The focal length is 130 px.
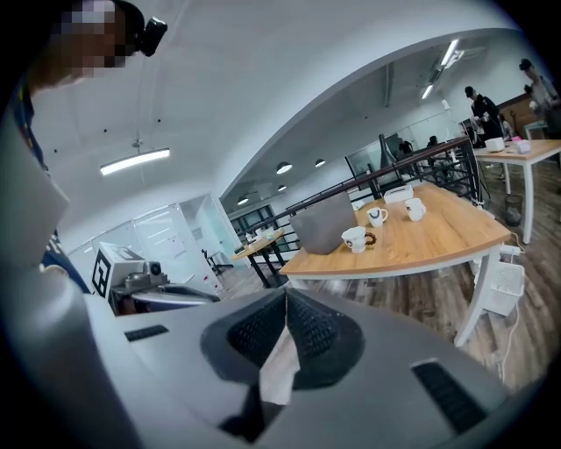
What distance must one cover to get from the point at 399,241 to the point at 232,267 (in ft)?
15.638

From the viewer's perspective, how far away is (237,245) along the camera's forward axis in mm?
3458

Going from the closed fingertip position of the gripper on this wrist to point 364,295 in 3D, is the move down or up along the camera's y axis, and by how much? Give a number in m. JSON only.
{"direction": "down", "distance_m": 0.631}

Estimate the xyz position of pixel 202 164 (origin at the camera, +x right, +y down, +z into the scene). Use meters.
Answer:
(-2.398, -1.681, 3.178)

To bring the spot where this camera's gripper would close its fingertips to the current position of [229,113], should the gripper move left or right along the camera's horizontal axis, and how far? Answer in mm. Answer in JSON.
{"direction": "left", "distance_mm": 1140}

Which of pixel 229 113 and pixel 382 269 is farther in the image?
pixel 229 113

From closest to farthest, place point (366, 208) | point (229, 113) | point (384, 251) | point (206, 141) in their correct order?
1. point (384, 251)
2. point (366, 208)
3. point (229, 113)
4. point (206, 141)

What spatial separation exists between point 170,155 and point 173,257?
2.328 metres

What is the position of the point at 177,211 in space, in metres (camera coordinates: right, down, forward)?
(-2.606, -0.283, 2.615)

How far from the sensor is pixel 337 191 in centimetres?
165.8

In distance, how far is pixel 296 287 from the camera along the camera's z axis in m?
0.726

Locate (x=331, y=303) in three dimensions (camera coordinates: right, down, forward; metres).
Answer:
(0.031, 0.055, 0.079)

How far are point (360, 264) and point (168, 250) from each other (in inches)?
133.78

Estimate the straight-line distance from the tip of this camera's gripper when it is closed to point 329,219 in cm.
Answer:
58.5

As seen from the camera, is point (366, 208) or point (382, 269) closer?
point (382, 269)

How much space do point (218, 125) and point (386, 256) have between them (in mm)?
3505

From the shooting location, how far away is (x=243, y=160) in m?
2.410

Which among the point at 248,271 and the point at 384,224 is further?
the point at 248,271

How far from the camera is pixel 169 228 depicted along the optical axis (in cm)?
240.2

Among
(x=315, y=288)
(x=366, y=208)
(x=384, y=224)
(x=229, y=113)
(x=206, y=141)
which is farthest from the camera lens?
(x=206, y=141)

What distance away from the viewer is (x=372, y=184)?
137.2cm

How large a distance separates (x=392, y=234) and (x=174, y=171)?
416.8cm

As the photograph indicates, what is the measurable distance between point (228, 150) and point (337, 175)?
5500 millimetres

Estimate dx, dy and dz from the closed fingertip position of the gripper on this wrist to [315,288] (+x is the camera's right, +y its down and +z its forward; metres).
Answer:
(0.367, 0.762, 1.443)

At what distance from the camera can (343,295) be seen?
1196 millimetres

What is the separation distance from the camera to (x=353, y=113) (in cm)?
374.2

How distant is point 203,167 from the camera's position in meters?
3.215
